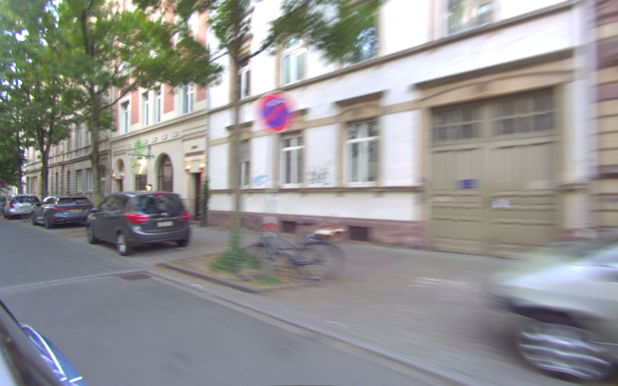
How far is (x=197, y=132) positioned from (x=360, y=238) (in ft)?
29.7

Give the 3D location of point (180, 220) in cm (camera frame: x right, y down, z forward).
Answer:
(-325, 73, 840)

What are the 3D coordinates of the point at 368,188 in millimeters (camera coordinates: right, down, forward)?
(1740, -106, 8651)

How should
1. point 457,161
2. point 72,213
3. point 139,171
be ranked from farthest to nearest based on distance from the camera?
point 139,171, point 72,213, point 457,161

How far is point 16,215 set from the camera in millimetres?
20649

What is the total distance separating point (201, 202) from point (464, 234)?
34.8ft

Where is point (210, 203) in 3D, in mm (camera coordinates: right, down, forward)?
(-3993, 483, 13696)

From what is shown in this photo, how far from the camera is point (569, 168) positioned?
600 centimetres

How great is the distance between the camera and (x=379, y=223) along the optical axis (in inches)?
333

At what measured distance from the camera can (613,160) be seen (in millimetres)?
5506

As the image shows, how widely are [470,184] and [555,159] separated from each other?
1.60 m

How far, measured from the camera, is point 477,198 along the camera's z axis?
7.19m

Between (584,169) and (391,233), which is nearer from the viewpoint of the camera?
(584,169)

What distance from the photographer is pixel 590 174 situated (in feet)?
18.9

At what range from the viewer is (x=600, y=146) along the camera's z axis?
5.78 metres

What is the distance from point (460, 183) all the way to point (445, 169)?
48 centimetres

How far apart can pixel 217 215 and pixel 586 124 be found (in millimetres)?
11645

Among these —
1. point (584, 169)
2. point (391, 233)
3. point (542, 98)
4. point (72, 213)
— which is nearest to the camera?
point (584, 169)

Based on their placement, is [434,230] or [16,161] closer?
[434,230]

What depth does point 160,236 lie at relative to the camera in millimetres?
8023

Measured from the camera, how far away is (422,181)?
7.78 m

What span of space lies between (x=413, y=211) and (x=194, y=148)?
1057 cm

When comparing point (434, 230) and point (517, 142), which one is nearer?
point (517, 142)
